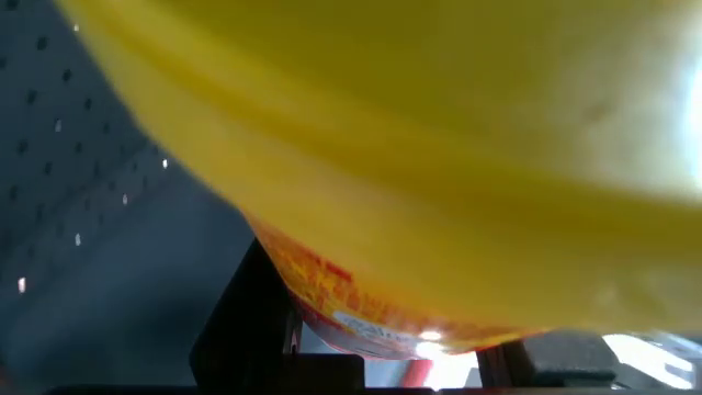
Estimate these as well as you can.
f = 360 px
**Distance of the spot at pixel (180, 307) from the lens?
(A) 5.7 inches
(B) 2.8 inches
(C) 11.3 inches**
(C) 11.3 inches

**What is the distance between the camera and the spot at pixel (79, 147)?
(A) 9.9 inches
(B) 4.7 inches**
(A) 9.9 inches

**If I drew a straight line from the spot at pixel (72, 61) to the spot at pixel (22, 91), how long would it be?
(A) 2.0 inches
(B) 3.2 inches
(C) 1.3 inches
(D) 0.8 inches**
(C) 1.3 inches

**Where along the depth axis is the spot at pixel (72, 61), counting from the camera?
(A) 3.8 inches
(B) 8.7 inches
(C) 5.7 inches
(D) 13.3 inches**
(B) 8.7 inches

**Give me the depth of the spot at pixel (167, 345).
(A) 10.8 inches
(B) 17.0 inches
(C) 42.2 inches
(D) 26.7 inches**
(A) 10.8 inches

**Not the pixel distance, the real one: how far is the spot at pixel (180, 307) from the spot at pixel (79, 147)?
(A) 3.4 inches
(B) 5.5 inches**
(B) 5.5 inches

